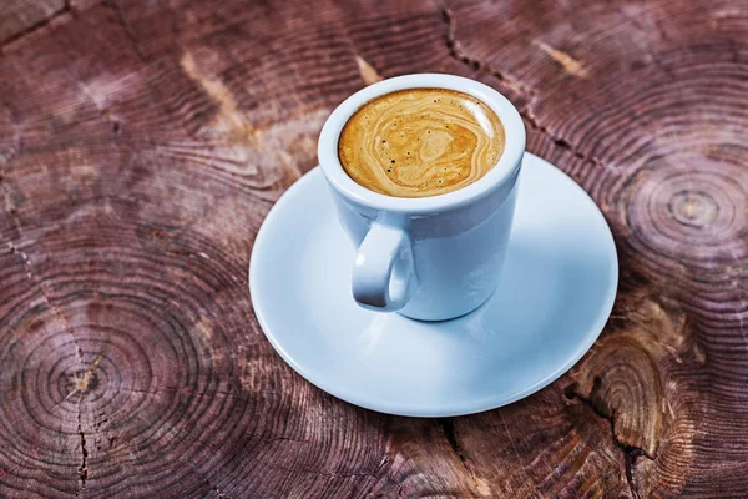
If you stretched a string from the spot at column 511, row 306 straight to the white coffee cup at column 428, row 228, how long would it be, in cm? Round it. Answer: 6 centimetres
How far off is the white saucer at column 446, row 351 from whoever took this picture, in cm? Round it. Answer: 39 centimetres
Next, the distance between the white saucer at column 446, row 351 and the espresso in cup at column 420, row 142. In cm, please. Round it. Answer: 7 centimetres
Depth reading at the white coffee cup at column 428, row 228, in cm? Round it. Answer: 36 centimetres
